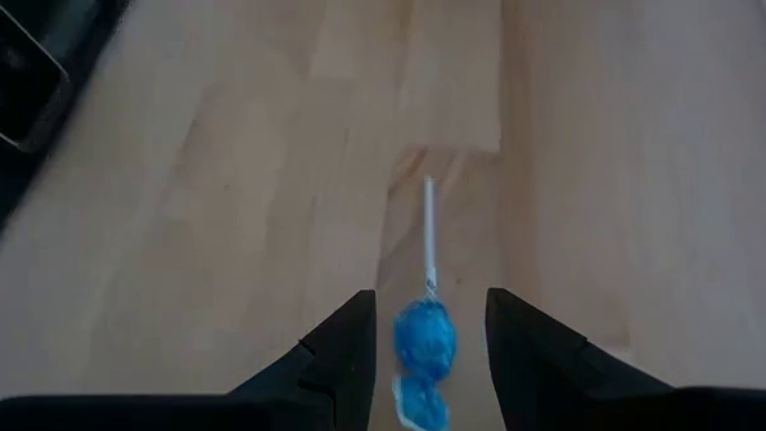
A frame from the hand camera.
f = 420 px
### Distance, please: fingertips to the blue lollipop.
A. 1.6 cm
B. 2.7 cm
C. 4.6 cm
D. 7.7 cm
B

